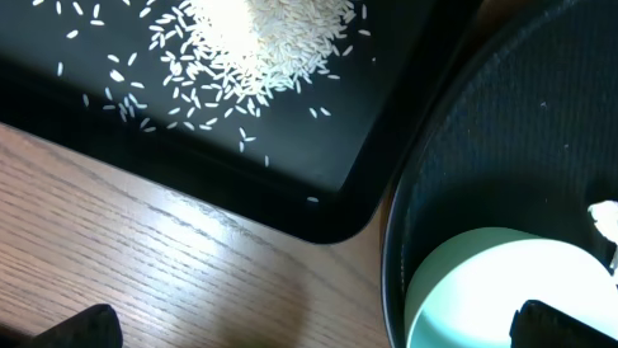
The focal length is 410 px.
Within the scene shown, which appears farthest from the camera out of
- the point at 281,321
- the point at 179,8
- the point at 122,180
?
the point at 281,321

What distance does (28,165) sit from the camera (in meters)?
0.229

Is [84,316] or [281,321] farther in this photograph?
[281,321]

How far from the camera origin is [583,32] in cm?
22.1

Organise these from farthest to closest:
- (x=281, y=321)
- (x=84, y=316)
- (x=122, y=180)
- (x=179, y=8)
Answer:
(x=281, y=321) → (x=122, y=180) → (x=179, y=8) → (x=84, y=316)

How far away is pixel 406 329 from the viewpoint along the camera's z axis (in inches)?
9.01

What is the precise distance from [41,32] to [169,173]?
96 millimetres

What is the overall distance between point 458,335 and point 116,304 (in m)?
0.217

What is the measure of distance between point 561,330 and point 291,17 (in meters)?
0.184

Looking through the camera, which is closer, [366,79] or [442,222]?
[366,79]

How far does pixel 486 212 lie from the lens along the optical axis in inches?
9.72

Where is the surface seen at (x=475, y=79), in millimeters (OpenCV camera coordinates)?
(90, -51, 220)

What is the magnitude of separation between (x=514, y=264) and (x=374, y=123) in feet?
0.408

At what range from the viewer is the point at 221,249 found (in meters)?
0.249

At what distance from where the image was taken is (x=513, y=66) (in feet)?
0.734

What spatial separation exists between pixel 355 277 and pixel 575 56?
7.06 inches

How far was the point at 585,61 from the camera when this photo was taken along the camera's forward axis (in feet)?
0.741

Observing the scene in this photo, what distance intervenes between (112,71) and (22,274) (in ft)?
0.447

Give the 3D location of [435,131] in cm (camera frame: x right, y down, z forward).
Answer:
(7.0, -2.3, 22.6)

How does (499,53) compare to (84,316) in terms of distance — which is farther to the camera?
(499,53)

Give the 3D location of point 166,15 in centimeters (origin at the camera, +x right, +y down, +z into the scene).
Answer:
(-7.1, -7.9, 20.9)

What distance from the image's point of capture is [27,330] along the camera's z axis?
0.840 ft

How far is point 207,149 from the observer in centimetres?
22.9
